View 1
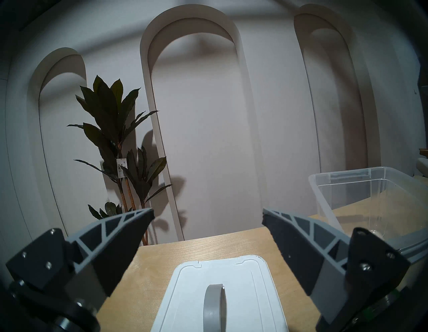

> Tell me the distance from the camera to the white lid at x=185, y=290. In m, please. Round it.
0.3 m
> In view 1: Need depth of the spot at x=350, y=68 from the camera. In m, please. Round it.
1.5 m
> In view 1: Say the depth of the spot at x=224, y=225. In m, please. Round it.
1.5 m
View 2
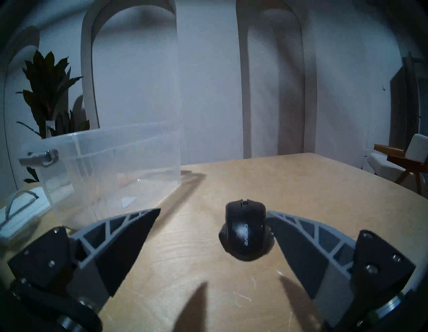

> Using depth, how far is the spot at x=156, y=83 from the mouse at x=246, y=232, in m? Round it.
1.6 m
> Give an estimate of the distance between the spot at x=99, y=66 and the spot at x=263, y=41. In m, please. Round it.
1.6 m
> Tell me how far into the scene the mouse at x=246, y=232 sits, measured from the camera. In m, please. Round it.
0.2 m
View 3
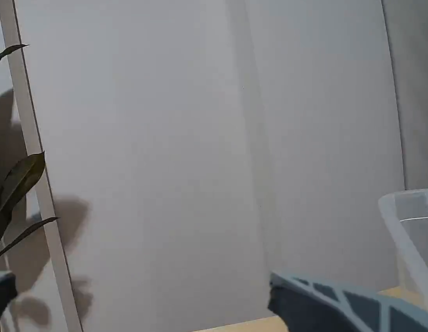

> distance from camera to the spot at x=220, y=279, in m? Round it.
1.6 m
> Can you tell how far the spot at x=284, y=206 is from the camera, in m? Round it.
1.4 m
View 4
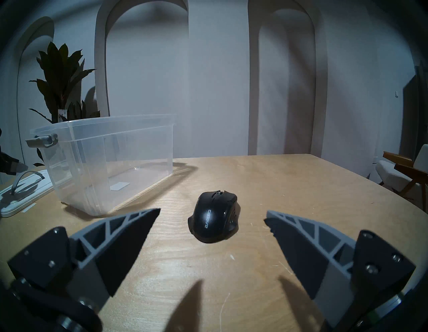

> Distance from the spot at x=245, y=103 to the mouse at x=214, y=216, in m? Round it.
1.4 m
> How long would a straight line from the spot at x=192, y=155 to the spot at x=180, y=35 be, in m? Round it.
1.1 m
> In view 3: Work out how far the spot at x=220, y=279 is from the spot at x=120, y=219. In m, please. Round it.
0.5 m
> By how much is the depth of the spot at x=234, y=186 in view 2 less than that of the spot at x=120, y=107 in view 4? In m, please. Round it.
1.1 m
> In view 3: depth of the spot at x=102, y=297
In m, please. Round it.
1.5 m
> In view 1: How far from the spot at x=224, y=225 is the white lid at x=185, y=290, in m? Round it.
1.3 m
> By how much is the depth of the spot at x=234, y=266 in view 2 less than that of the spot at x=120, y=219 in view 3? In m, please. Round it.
1.3 m
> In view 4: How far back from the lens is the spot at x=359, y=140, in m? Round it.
1.6 m
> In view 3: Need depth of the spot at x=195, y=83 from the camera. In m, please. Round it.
1.5 m
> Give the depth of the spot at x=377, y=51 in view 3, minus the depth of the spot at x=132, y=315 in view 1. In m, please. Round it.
1.2 m
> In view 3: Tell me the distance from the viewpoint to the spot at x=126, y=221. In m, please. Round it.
1.5 m
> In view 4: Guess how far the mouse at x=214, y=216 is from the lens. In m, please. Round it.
0.2 m
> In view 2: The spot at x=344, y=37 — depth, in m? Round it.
1.4 m
